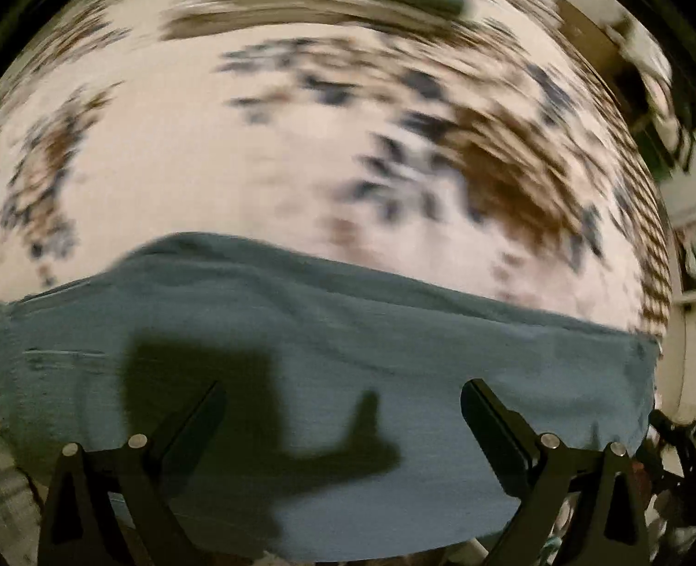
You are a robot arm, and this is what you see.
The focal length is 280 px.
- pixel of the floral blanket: [249, 160]
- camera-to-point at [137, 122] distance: 187 millimetres
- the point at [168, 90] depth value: 194 millimetres
